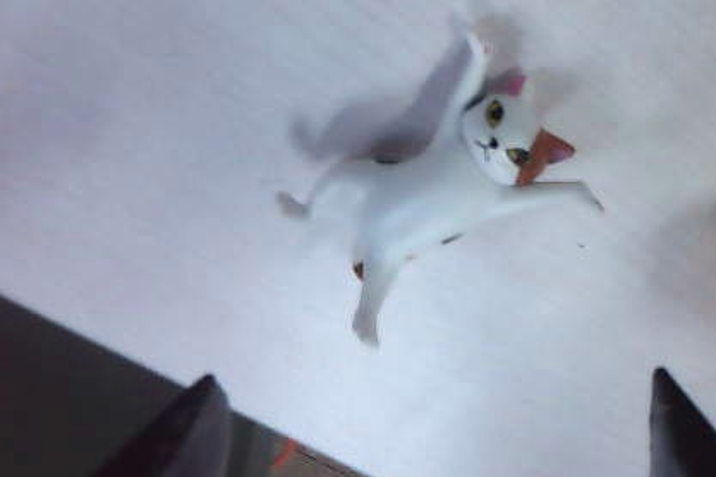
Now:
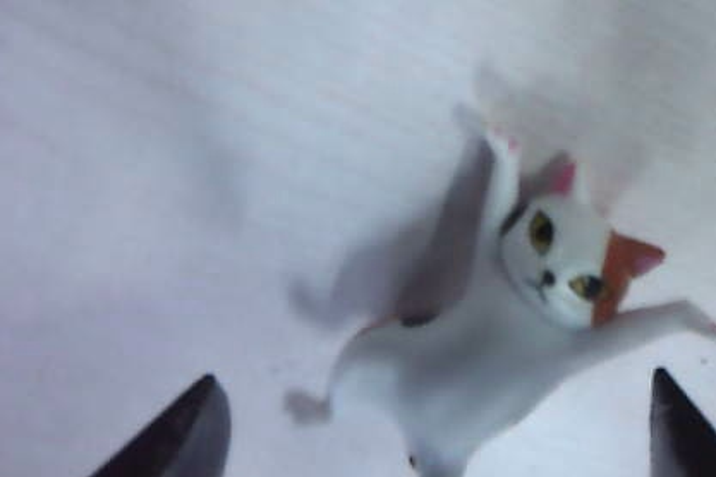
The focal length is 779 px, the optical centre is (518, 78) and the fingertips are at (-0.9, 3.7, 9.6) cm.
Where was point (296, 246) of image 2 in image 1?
[307, 90]
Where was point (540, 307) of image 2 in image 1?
[481, 163]
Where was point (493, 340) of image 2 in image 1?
[442, 181]
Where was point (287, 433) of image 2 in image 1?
[275, 220]
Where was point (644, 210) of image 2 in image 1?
[566, 121]
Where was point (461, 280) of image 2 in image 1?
[427, 138]
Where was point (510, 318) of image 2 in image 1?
[459, 167]
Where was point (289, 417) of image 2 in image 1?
[279, 208]
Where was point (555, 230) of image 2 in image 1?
[504, 114]
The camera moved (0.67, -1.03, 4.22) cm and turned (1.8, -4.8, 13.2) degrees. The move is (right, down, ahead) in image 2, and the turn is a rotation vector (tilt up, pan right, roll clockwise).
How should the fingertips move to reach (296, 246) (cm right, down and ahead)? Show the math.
Same point in image 1: (307, 90)
Lens distortion: small
Without the rotation = (307, 90) rotated by (-1.8, 4.8, -13.2) degrees = (386, 154)
Parallax in y = 154 - 246 = -92 px
Pixels from centre = 154 - 78 = 76 px
Depth = (focal length × move down - pixels from centre × move ahead) / parallax = (779 × (-1.03) - 76 × 4.22) / (-92) = (-802.37 - 320.72) / (-92) = -1123.09 / (-92) = 12.2 cm
Right of the camera = (x - centre x) × depth / focal length = (296 - 518) × 12.2 / 779 = -3.5 cm
Down from the camera = (y - centre y) × depth / focal length = (246 - 78) × 12.2 / 779 = 2.6 cm
Offset = (right, down, depth) - fingertips = (-3.5, 2.6, 12.2) - (-0.9, 3.7, 9.6) = (-2.6, -1.1, 2.6) cm
Would closing now pinch that exact spot? no
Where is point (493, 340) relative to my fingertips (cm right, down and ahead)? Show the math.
Same point in image 1: (442, 181)
Lens distortion: small
Without the rotation = (442, 181) rotated by (-1.8, 4.8, -13.2) degrees = (535, 213)
Parallax in y = 213 - 340 = -127 px
Pixels from centre = 213 - 78 = 135 px
Depth = (focal length × move down - pixels from centre × move ahead) / parallax = (779 × (-1.03) - 135 × 4.22) / (-127) = (-802.37 - 569.7) / (-127) = -1372.07 / (-127) = 10.8 cm
Right of the camera = (x - centre x) × depth / focal length = (493 - 518) × 10.8 / 779 = -0.3 cm
Down from the camera = (y - centre y) × depth / focal length = (340 - 78) × 10.8 / 779 = 3.6 cm
Offset = (right, down, depth) - fingertips = (-0.3, 3.6, 10.8) - (-0.9, 3.7, 9.6) = (0.6, -0.1, 1.2) cm
Would closing now pinch that exact spot? maybe
